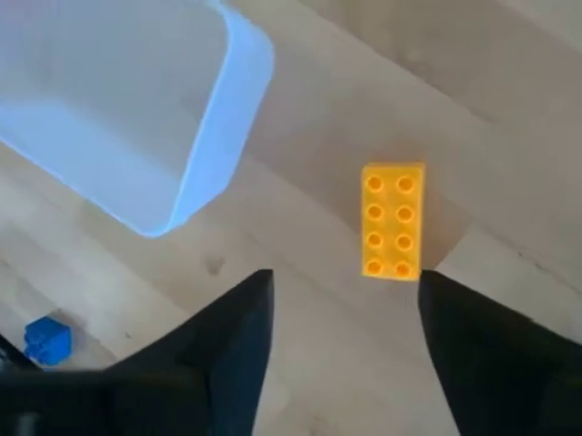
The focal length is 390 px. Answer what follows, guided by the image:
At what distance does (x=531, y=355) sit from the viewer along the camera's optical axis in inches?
2.36

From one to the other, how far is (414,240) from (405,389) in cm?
11.8

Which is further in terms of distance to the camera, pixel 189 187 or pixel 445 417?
pixel 445 417

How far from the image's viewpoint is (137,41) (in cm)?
27.1

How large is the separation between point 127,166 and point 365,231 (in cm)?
17.6

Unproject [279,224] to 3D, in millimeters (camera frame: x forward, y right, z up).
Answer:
(268, -7, -4)

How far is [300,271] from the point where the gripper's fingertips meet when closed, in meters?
0.165

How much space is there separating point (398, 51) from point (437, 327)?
0.166 m

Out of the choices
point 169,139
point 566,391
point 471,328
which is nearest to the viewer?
point 566,391

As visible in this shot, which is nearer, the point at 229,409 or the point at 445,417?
the point at 229,409

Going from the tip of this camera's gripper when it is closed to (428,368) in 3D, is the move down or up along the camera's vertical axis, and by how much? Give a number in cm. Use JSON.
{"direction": "down", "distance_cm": 8.1}

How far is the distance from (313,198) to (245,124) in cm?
6.2

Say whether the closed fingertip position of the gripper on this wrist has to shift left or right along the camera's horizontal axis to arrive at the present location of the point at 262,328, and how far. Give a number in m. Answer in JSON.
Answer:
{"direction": "left", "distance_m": 0.024}

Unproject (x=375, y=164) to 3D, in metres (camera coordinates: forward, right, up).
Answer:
(0.233, 0.050, 0.032)

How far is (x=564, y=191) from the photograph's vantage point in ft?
0.653

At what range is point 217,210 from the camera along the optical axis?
284 mm

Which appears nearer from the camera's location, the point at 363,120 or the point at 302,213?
the point at 363,120

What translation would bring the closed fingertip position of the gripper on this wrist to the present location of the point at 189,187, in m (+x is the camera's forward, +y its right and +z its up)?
(0.109, -0.072, 0.035)

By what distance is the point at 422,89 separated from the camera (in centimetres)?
21.2

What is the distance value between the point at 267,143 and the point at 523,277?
0.570ft

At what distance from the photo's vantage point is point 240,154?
0.867ft

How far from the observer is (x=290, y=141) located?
249 millimetres

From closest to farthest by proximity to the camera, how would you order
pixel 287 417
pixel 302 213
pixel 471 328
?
pixel 471 328 → pixel 302 213 → pixel 287 417

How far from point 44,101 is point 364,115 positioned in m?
0.243

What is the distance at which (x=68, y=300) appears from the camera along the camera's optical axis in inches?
14.76

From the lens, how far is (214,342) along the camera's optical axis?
66 mm

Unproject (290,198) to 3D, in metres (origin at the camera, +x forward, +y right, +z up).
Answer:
(0.259, 0.000, 0.013)
